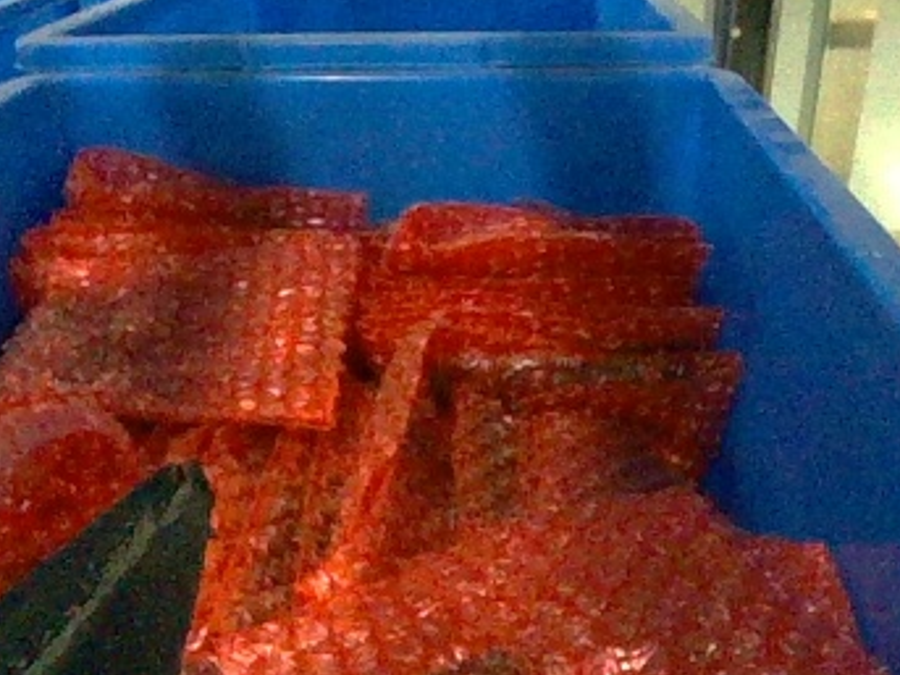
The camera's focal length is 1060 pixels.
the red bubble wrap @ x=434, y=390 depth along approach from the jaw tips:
9.1 inches.
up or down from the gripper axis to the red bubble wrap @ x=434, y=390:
Down.
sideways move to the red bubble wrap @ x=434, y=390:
Left: 1.9 inches.
